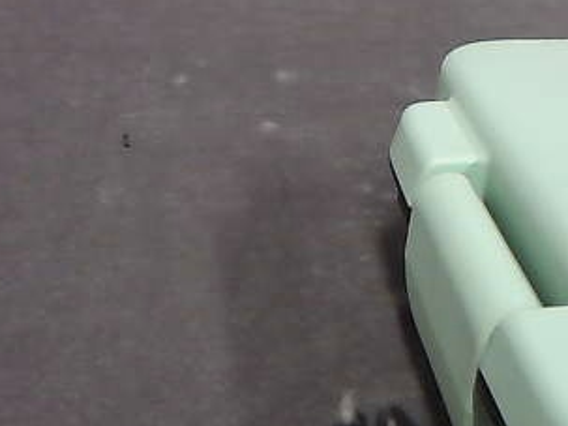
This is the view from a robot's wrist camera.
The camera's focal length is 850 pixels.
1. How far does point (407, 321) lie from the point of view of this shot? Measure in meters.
Somewhere near 0.330 meters.
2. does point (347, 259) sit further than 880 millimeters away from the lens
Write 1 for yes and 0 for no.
0
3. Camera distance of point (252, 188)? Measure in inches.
Looks like 16.3 inches.
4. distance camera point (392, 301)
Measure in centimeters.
It's about 34.0 centimeters away.
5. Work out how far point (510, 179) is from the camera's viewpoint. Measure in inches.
Its depth is about 10.3 inches.
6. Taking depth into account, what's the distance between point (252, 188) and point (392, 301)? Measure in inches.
Best guess: 4.2 inches.
